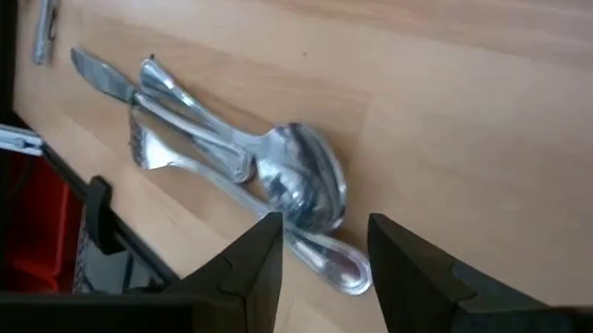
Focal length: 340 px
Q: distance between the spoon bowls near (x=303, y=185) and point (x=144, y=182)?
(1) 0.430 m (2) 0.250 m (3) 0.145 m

3

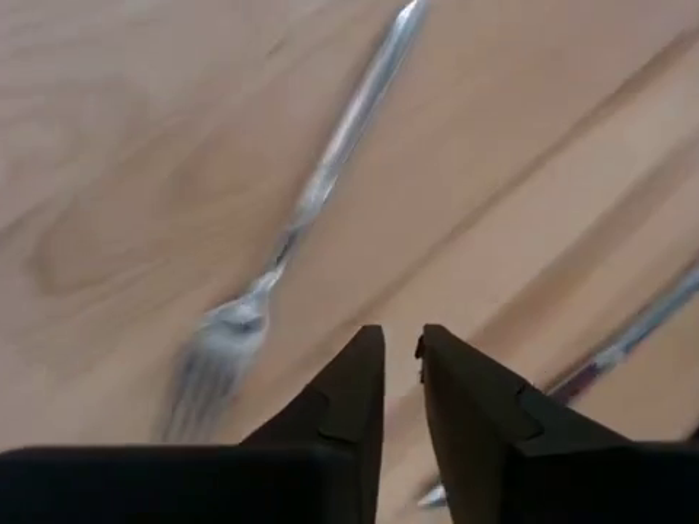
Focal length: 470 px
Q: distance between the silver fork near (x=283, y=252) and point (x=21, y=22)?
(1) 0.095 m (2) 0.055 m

1

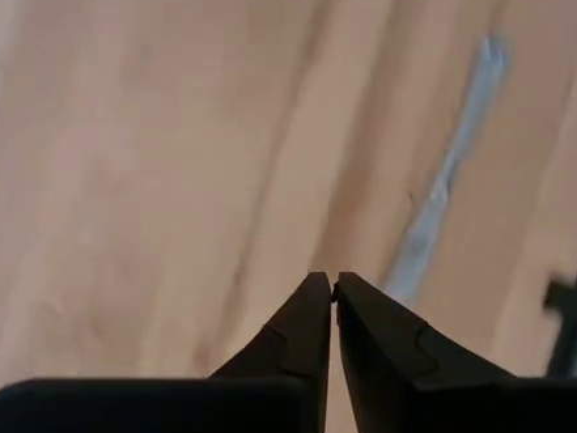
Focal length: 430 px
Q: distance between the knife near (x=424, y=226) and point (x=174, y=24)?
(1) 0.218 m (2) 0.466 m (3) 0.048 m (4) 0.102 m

1

